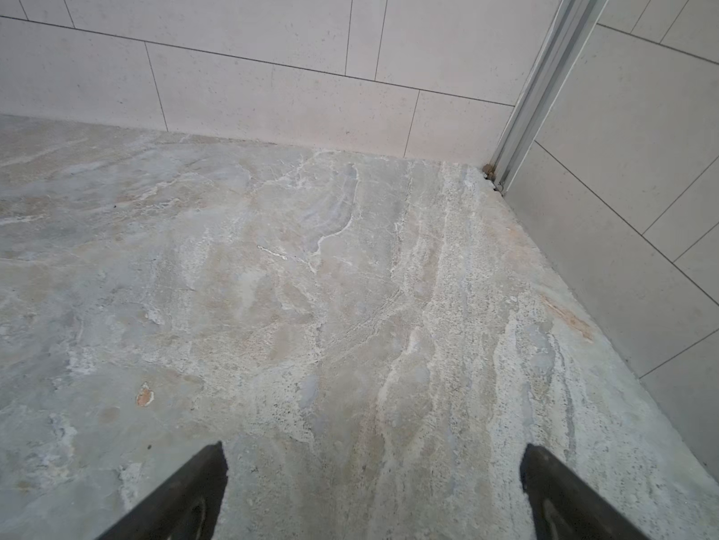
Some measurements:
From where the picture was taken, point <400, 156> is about 46.0 centimetres away.
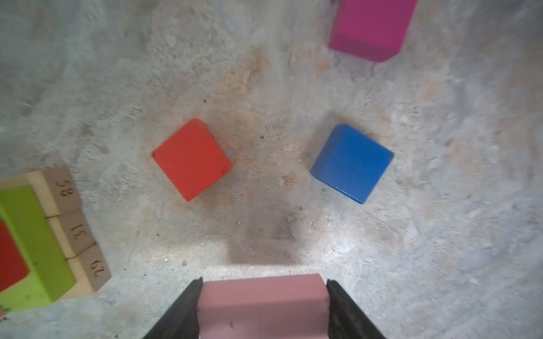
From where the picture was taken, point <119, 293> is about 13.5 centimetres away.
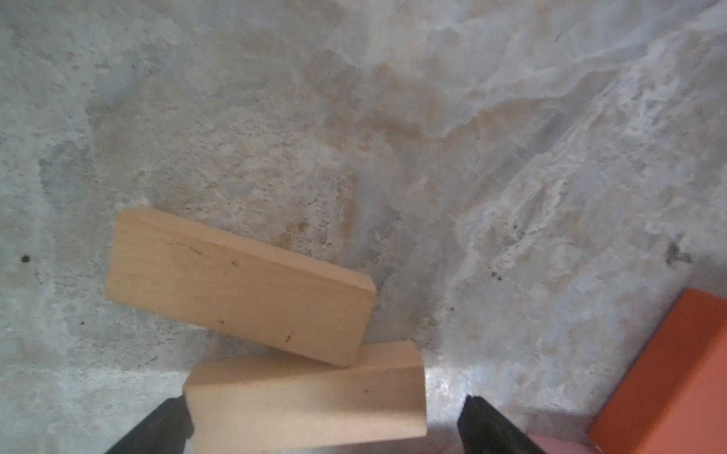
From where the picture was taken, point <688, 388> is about 10.8 centimetres away.
